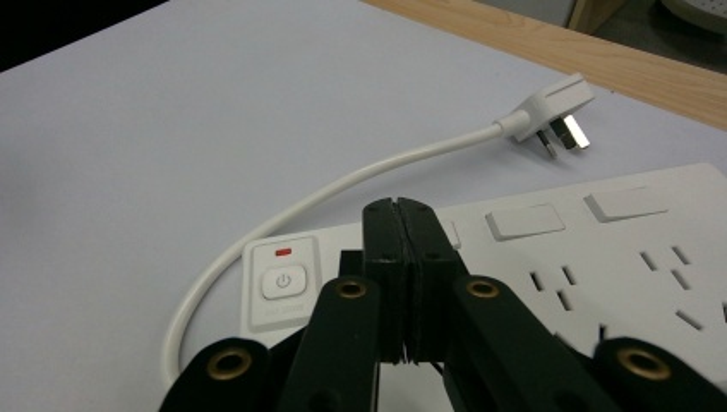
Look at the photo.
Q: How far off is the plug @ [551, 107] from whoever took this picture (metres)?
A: That's 0.188 metres.
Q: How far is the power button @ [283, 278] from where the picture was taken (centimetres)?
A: 14.8 centimetres.
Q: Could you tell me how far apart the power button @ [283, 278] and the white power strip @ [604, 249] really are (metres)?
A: Approximately 0.127 metres.
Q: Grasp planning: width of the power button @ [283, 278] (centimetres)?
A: Just about 1.1 centimetres.
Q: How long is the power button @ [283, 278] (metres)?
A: 0.017 metres or so.
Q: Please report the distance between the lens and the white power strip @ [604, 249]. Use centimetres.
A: Close to 14.6 centimetres.
